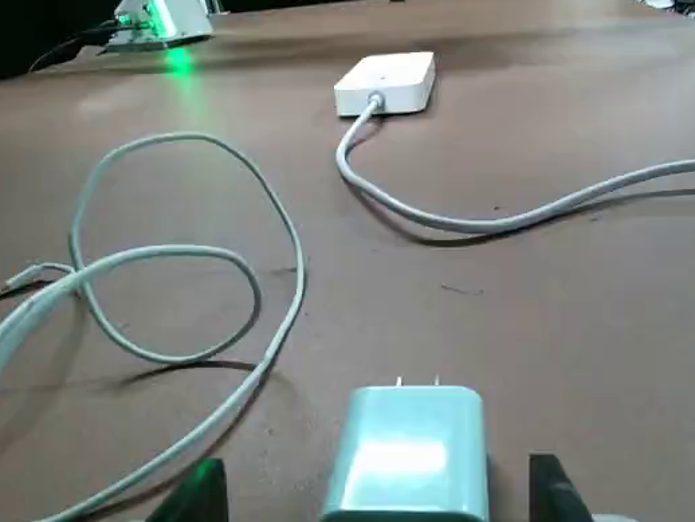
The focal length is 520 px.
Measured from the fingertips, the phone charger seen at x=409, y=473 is 2.7 cm away.
